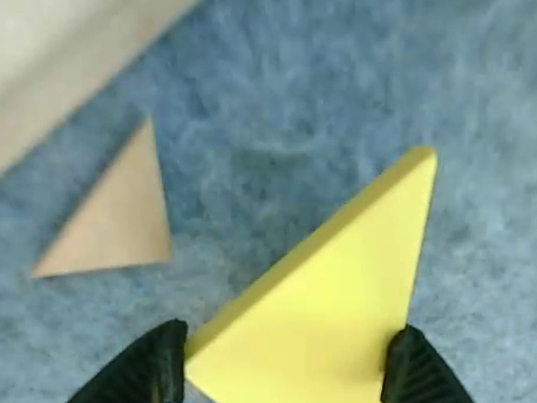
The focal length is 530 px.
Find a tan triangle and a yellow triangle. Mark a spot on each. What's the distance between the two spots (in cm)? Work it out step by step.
Tan triangle: at (110, 223), depth ≈ 12.4 cm
Yellow triangle: at (326, 334), depth ≈ 11.7 cm
Difference in the image plane ≈ 5.5 cm
Depth difference = 12.4 - 11.7 = 0.7 cm
Distance = √(difference in the image plane² + depth difference²) = √(5.5² + 0.7²) = 5.5 cm
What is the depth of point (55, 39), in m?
0.115
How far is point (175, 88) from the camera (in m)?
0.121
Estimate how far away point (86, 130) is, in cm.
12.4
